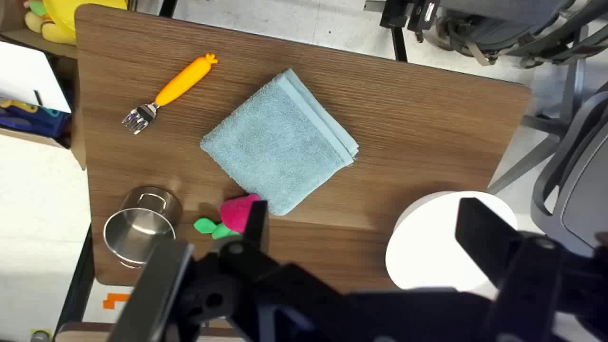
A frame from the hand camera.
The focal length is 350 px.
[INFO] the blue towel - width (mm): 168
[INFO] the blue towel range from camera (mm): 495
